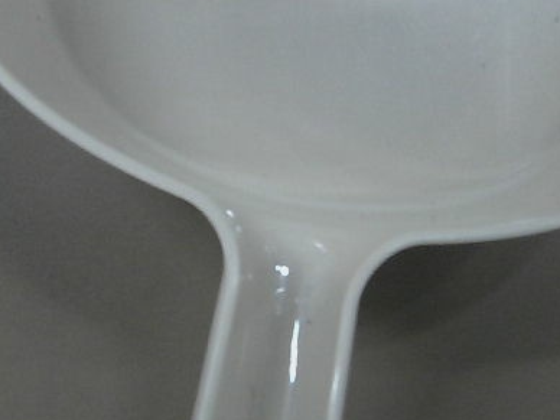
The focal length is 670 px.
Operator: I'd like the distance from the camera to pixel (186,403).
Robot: Approximately 19.6 centimeters.
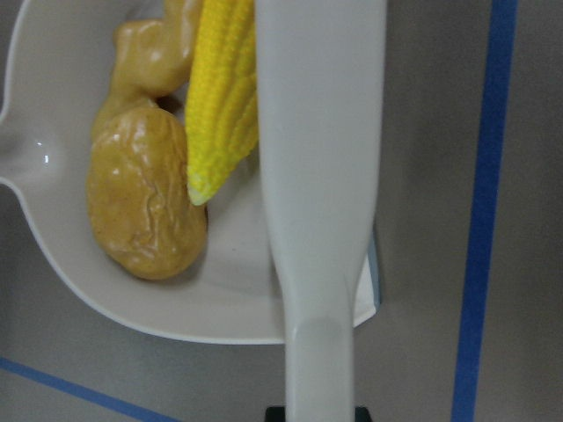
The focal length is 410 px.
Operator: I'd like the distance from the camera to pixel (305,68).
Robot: Approximately 11.4 centimeters.
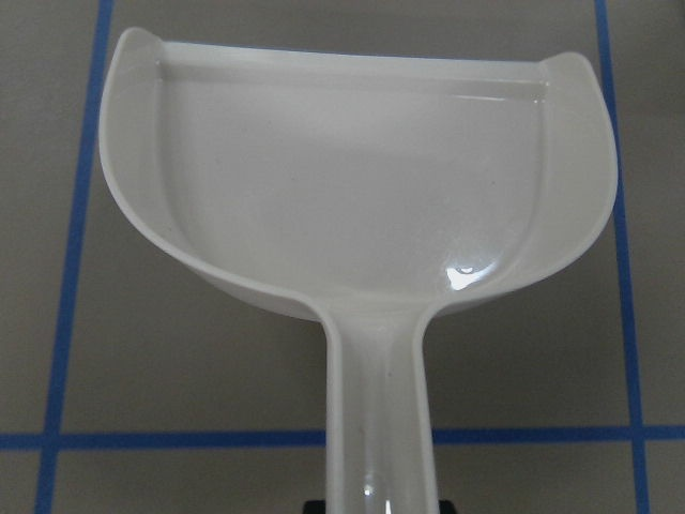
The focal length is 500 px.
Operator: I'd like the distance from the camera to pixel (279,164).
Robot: Approximately 24.7 centimeters.
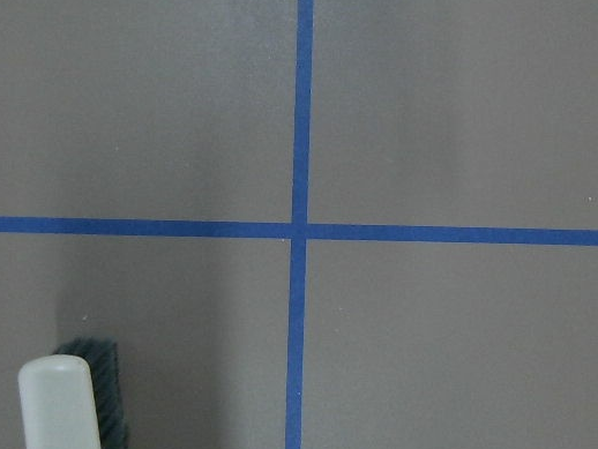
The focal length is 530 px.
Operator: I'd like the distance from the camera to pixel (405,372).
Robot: Approximately 33.2 centimeters.
